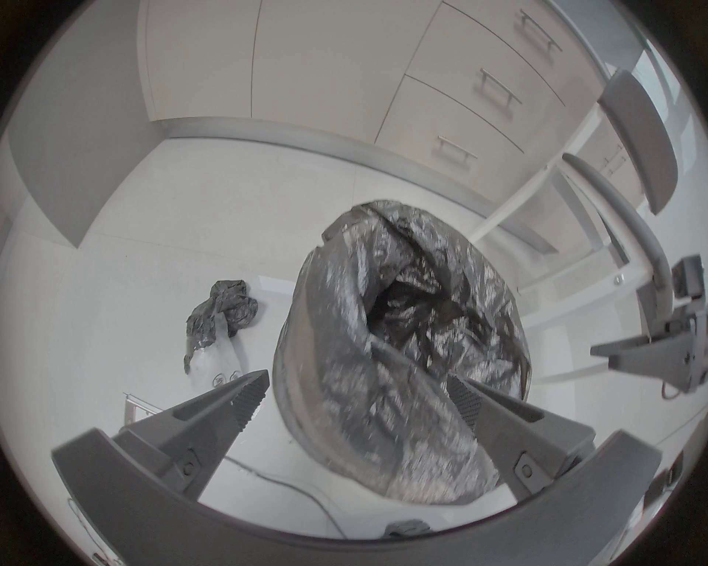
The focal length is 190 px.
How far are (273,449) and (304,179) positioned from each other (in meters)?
0.65

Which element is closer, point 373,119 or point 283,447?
point 283,447

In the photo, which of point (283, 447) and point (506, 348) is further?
point (283, 447)

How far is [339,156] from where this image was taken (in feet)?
1.97

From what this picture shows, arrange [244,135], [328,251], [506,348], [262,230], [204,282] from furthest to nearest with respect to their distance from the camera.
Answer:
[244,135] > [262,230] > [204,282] > [506,348] > [328,251]

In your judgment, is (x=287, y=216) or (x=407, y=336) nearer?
(x=407, y=336)

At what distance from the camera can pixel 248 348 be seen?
301 mm

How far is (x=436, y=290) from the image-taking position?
0.628ft

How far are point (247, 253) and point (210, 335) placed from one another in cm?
20.3

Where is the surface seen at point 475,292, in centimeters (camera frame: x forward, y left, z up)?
(18.0, -12.7, -1.0)

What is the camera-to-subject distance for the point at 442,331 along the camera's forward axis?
18.8cm

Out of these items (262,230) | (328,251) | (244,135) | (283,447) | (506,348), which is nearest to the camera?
(328,251)

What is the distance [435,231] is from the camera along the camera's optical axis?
0.17 metres

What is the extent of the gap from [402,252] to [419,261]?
0.082 ft

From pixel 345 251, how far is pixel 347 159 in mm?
646

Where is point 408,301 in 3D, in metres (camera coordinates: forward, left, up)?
(0.211, -0.060, -0.020)

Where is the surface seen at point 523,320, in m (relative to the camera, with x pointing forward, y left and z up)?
(0.573, -0.644, -0.141)

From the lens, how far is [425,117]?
1.336 ft

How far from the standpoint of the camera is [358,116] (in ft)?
1.40

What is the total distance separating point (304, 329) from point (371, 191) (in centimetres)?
56.9

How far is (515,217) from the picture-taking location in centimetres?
69.3

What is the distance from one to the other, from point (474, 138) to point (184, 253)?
830 mm

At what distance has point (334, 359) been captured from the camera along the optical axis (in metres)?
0.11
